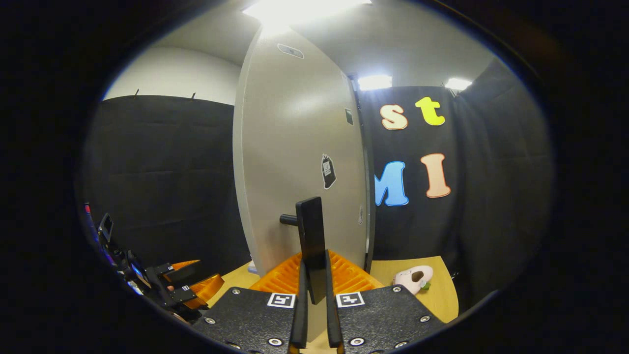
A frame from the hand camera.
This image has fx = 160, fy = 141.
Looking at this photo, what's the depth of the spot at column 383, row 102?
872 mm
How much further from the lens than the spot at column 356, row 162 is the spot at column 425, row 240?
368 mm
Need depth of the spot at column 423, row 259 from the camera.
641 mm
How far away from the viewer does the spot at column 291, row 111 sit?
159 mm
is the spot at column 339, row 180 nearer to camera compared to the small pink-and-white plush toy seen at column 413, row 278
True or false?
true
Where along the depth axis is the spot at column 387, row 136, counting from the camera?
859 mm
